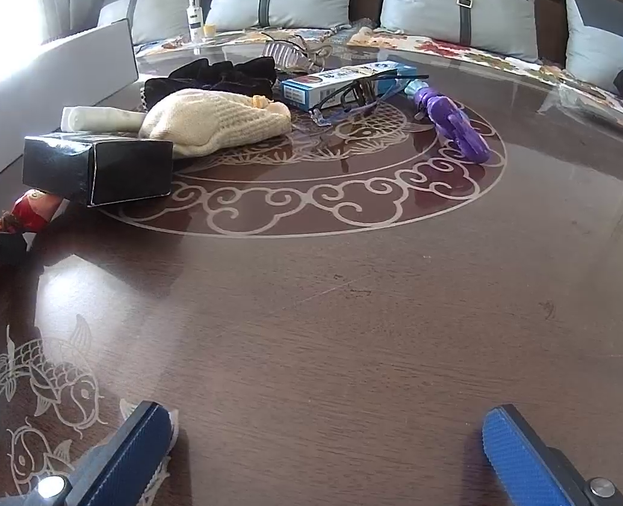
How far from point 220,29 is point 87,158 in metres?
1.334

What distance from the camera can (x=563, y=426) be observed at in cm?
10.0

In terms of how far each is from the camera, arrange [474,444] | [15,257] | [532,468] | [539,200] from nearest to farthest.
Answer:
[532,468]
[474,444]
[15,257]
[539,200]

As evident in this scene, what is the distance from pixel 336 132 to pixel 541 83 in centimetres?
45.2

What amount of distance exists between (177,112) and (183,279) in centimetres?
11.7

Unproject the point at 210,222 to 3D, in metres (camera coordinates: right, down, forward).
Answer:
(-0.053, -0.017, 0.189)

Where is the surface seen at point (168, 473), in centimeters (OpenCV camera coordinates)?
(-4.6, 6.8, 9.6)

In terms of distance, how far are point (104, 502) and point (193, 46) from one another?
1246 mm

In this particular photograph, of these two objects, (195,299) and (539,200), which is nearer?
(195,299)

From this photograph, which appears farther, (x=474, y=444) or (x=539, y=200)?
(x=539, y=200)

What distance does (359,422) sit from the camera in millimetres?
109

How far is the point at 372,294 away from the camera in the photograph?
0.150 meters

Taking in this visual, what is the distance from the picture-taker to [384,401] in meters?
0.114

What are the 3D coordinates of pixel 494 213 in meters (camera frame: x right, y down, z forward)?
(0.103, -0.025, 0.193)

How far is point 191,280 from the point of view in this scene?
15.9 centimetres

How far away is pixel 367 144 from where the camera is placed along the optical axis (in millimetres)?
252

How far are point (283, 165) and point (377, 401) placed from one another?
6.32 inches

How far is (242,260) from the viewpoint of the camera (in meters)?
0.166

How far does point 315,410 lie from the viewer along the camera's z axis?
0.370ft

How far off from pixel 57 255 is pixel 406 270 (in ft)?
0.618

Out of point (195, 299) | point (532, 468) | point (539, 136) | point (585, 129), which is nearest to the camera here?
point (532, 468)

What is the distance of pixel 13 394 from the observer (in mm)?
113

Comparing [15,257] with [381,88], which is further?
[381,88]
